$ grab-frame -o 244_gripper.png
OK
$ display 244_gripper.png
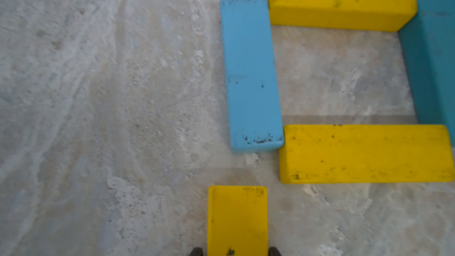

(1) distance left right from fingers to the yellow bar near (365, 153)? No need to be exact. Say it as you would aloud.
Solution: seven centimetres right
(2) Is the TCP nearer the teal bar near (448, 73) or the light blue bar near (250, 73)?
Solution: the light blue bar
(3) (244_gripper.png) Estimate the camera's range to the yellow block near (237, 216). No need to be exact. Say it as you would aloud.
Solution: eight centimetres
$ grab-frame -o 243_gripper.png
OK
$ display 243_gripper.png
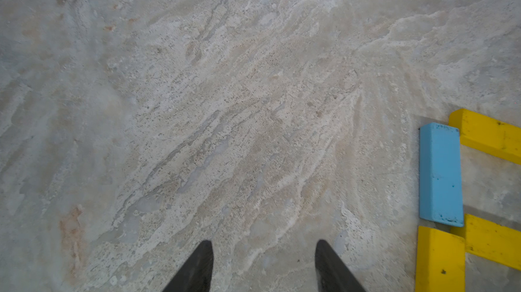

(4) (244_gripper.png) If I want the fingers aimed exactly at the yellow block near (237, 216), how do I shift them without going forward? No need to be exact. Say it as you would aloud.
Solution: zero centimetres right, then three centimetres up
